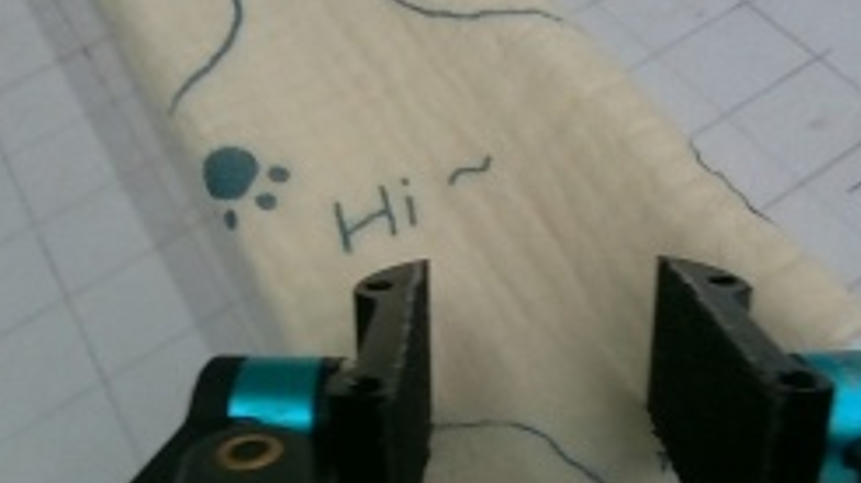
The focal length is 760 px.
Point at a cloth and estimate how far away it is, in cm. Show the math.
Position in the image: (411, 124)
Edge pixels: (234, 257), (587, 35)
Size in pixels = √((587 - 234)² + (257 - 35)²) = 417 px
True size ≈ 7.4 cm
Distance from the camera = focal length × true size / size in pixels = 760 × 7.4 / 417 = 13.5 cm
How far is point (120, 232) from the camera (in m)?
0.140
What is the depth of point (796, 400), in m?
0.066
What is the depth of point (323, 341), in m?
0.106
